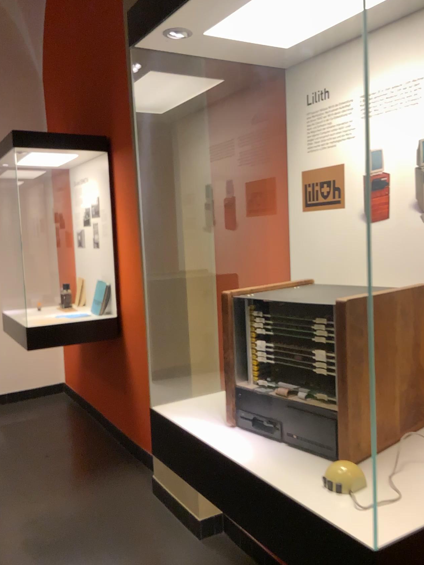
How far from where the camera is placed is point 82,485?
10.2ft

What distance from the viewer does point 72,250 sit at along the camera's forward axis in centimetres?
429

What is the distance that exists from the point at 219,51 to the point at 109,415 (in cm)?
300

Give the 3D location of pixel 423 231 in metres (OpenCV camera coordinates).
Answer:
(0.56, -0.14, 1.40)

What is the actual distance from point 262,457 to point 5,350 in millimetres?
3955

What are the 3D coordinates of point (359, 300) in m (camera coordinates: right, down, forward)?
(0.33, 0.04, 1.20)

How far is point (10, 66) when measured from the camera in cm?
463

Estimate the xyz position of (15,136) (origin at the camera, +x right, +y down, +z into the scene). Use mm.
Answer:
(-1288, -956, 3503)

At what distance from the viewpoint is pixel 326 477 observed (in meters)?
1.12

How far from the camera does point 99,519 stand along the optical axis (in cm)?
272

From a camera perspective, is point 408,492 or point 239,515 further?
point 239,515

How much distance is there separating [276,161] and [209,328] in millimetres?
838

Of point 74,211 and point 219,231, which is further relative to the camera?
point 74,211

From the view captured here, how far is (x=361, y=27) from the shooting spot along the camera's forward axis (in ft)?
4.52

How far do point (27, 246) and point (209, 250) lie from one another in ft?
9.12

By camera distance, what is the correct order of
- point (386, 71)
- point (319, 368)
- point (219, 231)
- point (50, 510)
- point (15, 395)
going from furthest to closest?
1. point (15, 395)
2. point (50, 510)
3. point (219, 231)
4. point (319, 368)
5. point (386, 71)

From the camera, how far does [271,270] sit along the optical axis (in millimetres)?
2003

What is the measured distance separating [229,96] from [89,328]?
1.89 metres

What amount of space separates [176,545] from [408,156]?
1.99 metres

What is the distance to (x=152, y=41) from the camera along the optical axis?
147 cm

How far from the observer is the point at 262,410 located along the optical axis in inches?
54.3

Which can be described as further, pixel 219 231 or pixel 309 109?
pixel 219 231

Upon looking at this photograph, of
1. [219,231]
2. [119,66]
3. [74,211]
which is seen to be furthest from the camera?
[74,211]
